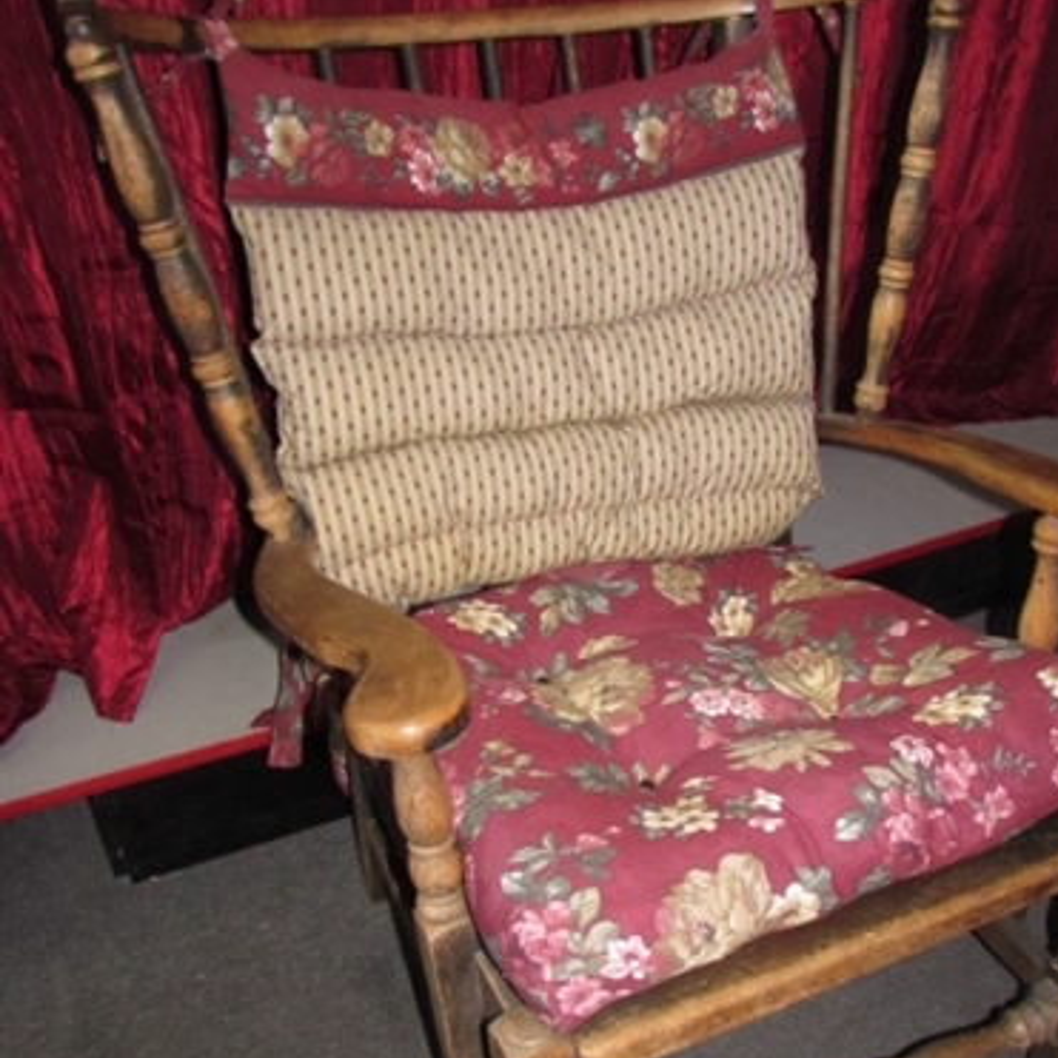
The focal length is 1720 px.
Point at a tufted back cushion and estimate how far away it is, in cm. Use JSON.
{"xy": [531, 320], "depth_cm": 144.9}
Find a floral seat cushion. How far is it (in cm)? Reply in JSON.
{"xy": [734, 759], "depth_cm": 128.1}
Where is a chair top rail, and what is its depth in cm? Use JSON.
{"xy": [517, 18], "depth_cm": 148.0}
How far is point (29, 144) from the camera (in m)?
1.580
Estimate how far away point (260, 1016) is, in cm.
161.7
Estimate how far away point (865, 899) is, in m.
1.261
